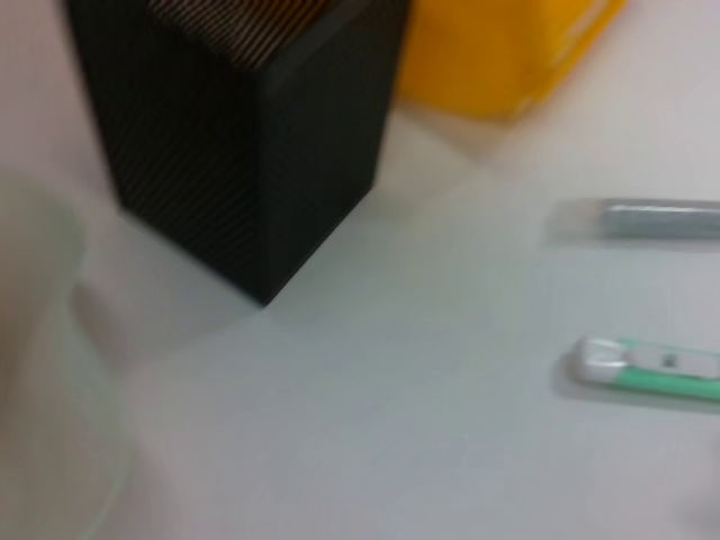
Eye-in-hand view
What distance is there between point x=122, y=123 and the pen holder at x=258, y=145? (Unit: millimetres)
About 55 mm
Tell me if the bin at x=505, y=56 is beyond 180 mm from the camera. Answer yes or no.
Yes
